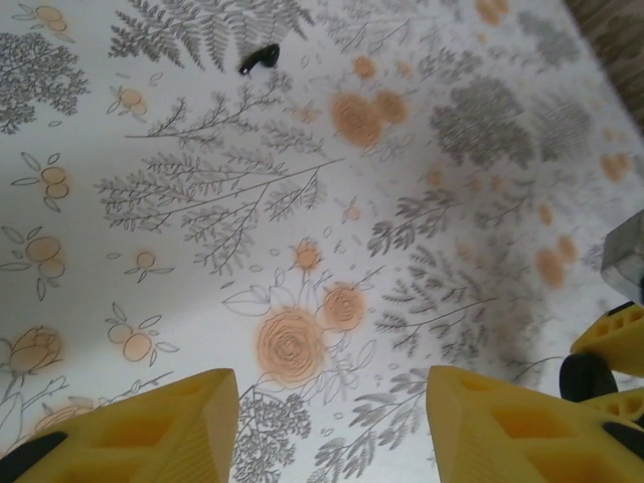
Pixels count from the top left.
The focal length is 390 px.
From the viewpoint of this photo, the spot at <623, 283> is 0.174m away.
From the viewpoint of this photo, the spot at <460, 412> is 0.070m away.
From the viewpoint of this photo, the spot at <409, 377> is 0.246m away.
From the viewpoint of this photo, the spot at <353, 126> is 0.292m away.
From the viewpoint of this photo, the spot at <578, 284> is 0.364m away.
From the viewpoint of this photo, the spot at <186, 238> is 0.209m away.
